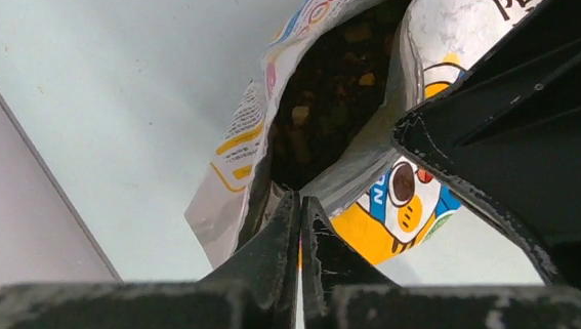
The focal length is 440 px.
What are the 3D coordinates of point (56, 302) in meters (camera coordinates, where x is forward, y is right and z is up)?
(0.035, -0.018, -0.011)

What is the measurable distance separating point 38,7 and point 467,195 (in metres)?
0.535

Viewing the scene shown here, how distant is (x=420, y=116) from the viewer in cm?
14.4

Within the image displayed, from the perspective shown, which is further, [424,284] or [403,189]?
[424,284]

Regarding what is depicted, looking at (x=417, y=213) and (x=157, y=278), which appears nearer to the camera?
(x=417, y=213)

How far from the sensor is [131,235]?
1.698 feet

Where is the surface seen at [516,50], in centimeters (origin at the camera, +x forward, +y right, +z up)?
(11.7, 6.2, 3.1)

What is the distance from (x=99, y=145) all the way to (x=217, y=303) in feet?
1.699

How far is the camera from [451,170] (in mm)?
121

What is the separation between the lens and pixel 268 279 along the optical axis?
3.11 inches

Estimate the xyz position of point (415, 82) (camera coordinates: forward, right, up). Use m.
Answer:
(0.186, 0.054, 0.035)

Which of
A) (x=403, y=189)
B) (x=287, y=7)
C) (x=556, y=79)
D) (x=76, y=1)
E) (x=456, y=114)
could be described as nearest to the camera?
(x=556, y=79)

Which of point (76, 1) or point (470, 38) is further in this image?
point (76, 1)

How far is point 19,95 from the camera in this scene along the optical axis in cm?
51.9

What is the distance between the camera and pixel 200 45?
1.504ft

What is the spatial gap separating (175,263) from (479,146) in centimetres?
44.9

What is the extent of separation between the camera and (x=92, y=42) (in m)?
0.486

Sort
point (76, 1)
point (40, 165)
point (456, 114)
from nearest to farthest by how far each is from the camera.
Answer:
point (456, 114) < point (76, 1) < point (40, 165)

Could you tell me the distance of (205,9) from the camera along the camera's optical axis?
1.478ft

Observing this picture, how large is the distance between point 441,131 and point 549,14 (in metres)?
0.043

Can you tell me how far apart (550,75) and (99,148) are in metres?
0.491

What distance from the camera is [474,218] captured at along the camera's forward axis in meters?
0.425

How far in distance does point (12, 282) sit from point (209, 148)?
0.248 metres
